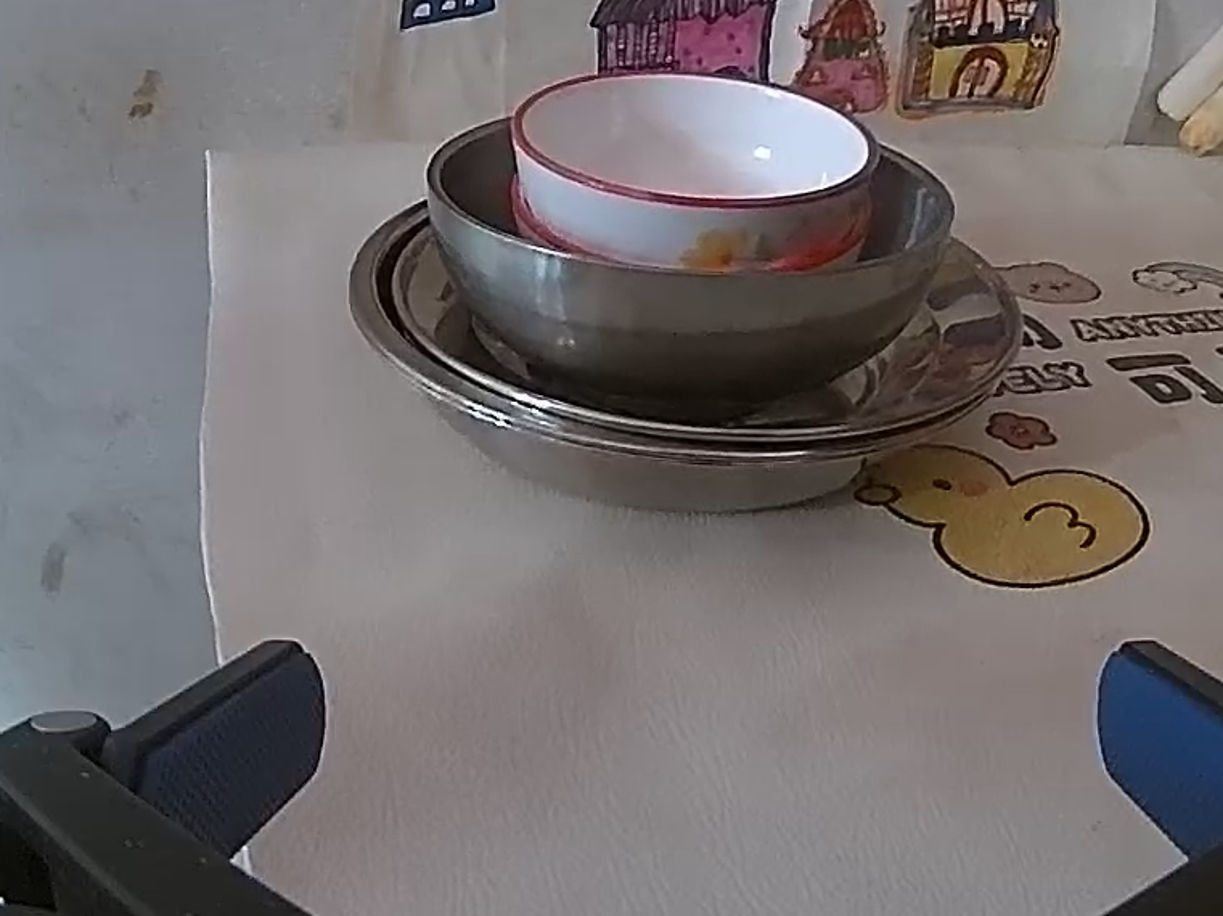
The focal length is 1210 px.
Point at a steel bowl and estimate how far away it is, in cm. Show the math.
Position in the image: (648, 339)
Opposite edges: (446, 256), (927, 292)
Span in the image = √((927 - 446)² + (292 - 256)²) = 482 px
Physical span ≈ 10.6 cm
Depth = focal length × physical span / span in the image = 1210 × 10.6 / 482 = 26.6 cm
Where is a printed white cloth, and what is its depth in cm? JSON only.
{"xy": [613, 740], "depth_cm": 20.1}
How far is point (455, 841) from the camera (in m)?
0.176
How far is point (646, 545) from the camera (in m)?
0.252
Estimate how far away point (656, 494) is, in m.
0.257
